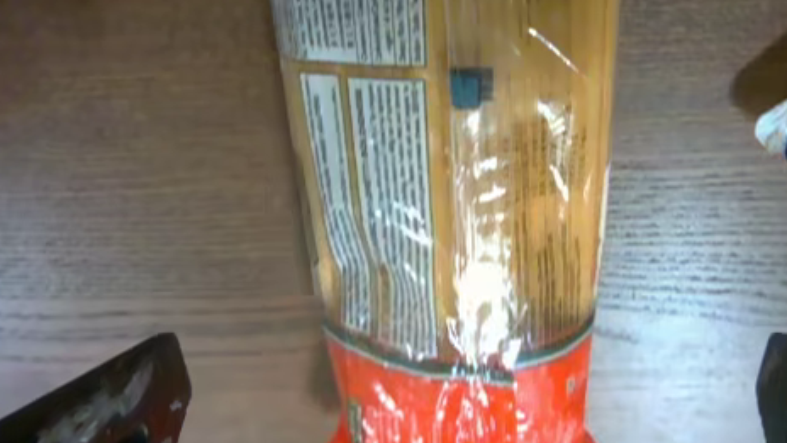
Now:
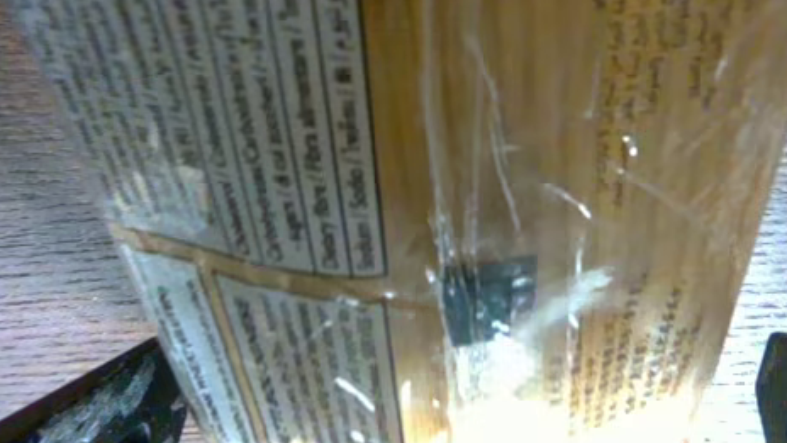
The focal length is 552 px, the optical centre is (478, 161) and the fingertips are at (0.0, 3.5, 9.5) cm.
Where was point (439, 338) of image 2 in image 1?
[448, 104]
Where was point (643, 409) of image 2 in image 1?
[560, 194]
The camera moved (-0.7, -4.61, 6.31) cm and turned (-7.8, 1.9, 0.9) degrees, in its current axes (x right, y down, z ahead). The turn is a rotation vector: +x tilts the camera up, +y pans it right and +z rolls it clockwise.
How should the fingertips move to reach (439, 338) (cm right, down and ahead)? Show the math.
Same point in image 1: (448, 104)
Lens distortion: small
With the camera's turn undone = (448, 104) rotated by (7.8, -1.9, -0.9) degrees = (427, 27)
Parallax in y = 27 - 338 = -311 px
Pixels from centre = 27 - 161 = -134 px
Depth = (focal length * move down - pixels from centre * move ahead) / parallax = (552 * (-4.61) - (-134) * 6.31) / (-311) = (-2544.72 - (-845.54)) / (-311) = -1699.18 / (-311) = 5.5 cm
Right of the camera = (x - centre x) * depth / focal length = (439 - 478) * 5.5 / 552 = -0.4 cm
Down from the camera = (y - centre y) * depth / focal length = (338 - 161) * 5.5 / 552 = 1.8 cm
Offset = (right, down, depth) - fingertips = (-0.4, 1.8, 5.5) - (0.0, 3.5, 9.5) = (-0.4, -1.7, -4.0) cm
Between the fingers? no
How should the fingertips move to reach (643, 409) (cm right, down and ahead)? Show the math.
Same point in image 1: (560, 194)
Lens distortion: small
With the camera's turn undone = (560, 194) rotated by (7.8, -1.9, -0.9) degrees = (541, 118)
Parallax in y = 118 - 409 = -291 px
Pixels from centre = 118 - 161 = -43 px
Depth = (focal length * move down - pixels from centre * move ahead) / parallax = (552 * (-4.61) - (-43) * 6.31) / (-291) = (-2544.72 - (-271.33)) / (-291) = -2273.39 / (-291) = 7.8 cm
Right of the camera = (x - centre x) * depth / focal length = (643 - 478) * 7.8 / 552 = 2.3 cm
Down from the camera = (y - centre y) * depth / focal length = (409 - 161) * 7.8 / 552 = 3.5 cm
Offset = (right, down, depth) - fingertips = (2.3, 3.5, 7.8) - (0.0, 3.5, 9.5) = (2.3, 0.0, -1.7) cm
Between the fingers? maybe
